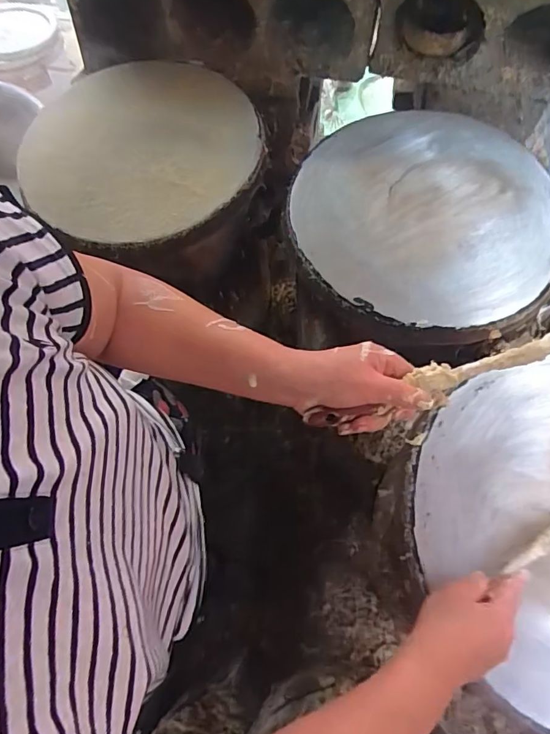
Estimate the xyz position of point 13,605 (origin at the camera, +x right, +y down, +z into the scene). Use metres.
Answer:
(-0.121, 0.109, 0.225)

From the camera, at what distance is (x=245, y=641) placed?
125.4cm

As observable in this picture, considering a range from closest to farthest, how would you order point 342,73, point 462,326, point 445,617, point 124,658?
point 124,658 < point 445,617 < point 462,326 < point 342,73

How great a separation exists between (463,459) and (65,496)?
0.415 meters

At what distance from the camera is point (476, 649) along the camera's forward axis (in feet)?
1.274

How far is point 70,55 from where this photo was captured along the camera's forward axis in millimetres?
1182

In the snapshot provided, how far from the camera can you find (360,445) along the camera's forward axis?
1.053m

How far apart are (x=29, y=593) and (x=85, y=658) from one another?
2.40 inches

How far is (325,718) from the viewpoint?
362 millimetres

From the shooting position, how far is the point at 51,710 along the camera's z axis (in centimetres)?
23.9

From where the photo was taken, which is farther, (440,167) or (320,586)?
(320,586)

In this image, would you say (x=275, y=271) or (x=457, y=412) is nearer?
(x=457, y=412)

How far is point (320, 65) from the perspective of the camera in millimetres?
790

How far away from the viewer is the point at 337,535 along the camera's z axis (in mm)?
1323

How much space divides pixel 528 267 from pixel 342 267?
241 mm

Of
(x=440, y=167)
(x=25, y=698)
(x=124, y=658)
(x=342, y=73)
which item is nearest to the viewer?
(x=25, y=698)

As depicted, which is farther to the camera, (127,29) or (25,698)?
(127,29)

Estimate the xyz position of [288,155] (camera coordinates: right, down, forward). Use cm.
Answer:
(2.9, -46.1, 97.8)

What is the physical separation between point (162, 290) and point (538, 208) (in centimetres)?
51.9

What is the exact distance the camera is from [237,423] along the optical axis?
1.377m

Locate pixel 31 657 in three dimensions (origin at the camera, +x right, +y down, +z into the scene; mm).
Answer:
(-115, 136, 233)

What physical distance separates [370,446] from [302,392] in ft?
2.220

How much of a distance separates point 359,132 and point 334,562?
107.1 centimetres
